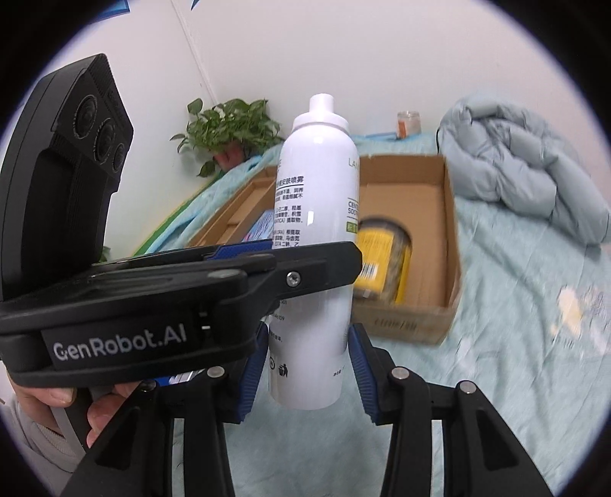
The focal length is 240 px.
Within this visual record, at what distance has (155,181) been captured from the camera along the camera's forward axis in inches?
29.01

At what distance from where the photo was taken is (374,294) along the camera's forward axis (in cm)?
20.8

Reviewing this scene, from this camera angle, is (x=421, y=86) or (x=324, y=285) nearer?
(x=324, y=285)

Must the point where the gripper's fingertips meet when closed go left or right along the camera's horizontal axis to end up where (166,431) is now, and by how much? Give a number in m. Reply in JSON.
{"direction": "left", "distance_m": 0.049}

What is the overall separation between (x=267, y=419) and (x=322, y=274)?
231 millimetres

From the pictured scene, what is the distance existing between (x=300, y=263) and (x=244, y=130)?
2.963 ft

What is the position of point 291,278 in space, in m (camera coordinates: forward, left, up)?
(0.074, 0.005, -0.005)

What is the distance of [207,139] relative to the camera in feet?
2.505

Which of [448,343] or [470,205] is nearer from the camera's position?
[448,343]

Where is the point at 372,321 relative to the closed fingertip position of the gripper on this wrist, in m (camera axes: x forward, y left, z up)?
(0.100, -0.067, -0.025)

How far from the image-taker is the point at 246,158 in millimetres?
904

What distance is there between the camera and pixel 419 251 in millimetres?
311

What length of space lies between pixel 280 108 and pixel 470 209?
85.5 cm

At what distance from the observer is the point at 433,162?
1.199ft

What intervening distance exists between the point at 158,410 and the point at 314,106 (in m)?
0.154

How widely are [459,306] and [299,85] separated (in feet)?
3.076

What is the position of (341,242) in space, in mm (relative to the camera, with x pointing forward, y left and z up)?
(89, -13, 8)

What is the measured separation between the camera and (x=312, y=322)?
0.333 ft

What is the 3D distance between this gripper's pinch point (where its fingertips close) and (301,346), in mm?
28

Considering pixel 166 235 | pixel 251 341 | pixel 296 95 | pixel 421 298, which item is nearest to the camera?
pixel 251 341

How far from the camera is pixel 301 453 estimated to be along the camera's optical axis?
18.6 centimetres

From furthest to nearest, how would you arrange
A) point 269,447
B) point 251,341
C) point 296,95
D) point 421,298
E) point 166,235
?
point 296,95 > point 166,235 > point 421,298 > point 269,447 > point 251,341

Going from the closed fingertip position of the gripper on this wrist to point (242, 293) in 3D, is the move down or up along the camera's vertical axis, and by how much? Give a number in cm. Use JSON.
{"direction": "up", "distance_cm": 2.8}

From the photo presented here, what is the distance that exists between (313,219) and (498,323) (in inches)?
10.01

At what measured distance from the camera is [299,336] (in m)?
0.102

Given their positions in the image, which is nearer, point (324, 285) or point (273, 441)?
point (324, 285)

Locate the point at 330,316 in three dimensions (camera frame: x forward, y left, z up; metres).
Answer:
(0.103, -0.010, -0.024)
